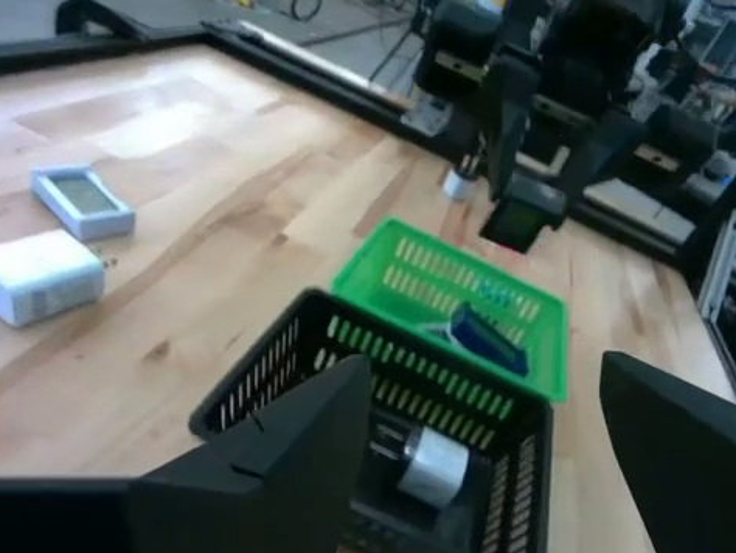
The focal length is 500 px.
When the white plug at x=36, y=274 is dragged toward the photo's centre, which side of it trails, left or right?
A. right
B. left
B
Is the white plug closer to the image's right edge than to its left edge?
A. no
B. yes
A
